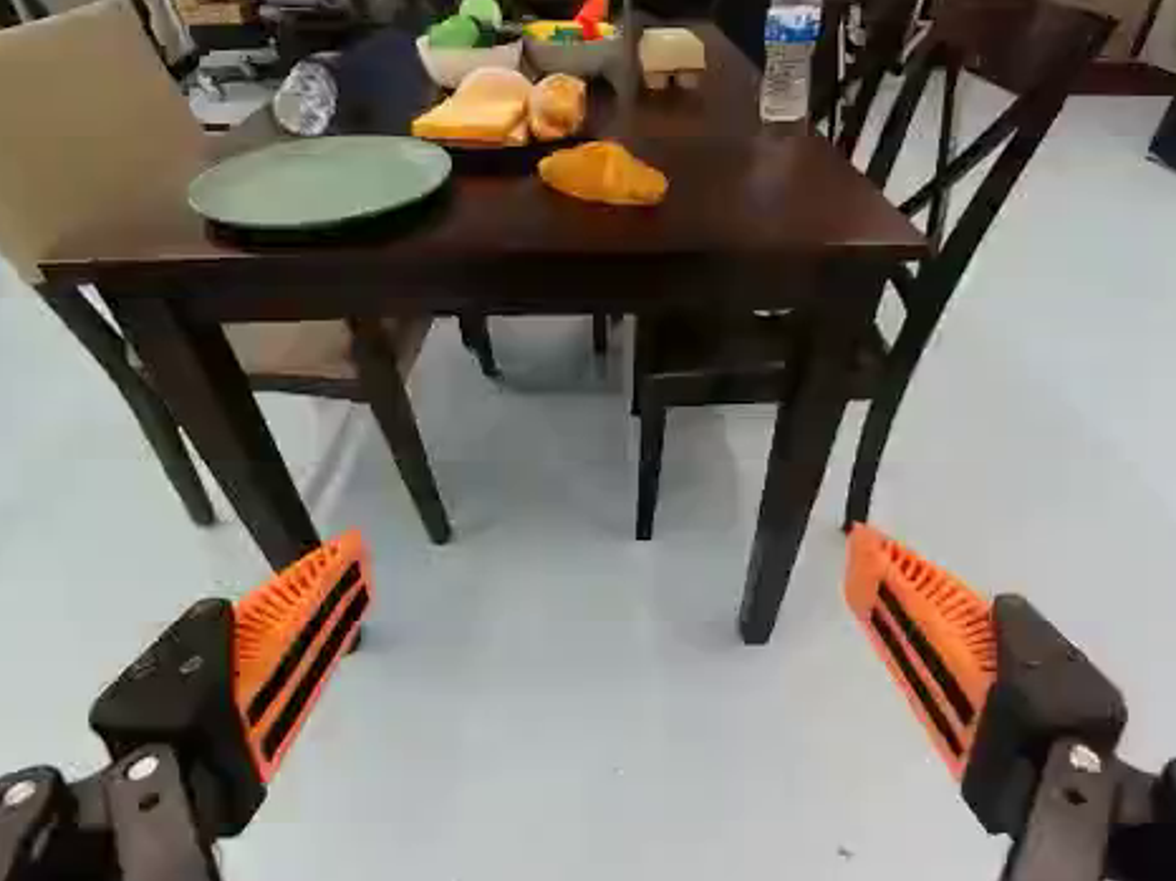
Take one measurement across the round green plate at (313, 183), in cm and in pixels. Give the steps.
Real span: about 25.0 cm
Edge pixels: (189, 193), (448, 173)
Span in the image = sqrt((448 - 189)^2 + (193 - 173)^2) = 260 px
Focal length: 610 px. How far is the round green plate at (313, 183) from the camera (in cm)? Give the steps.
Depth = focal length * real span / span in the image = 610 * 25.0 / 260 = 58.7 cm
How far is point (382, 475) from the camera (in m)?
1.26
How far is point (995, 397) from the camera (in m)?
1.46
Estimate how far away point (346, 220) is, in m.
0.53
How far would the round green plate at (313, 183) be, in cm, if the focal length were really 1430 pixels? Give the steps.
Depth = focal length * real span / span in the image = 1430 * 25.0 / 260 = 137.5 cm
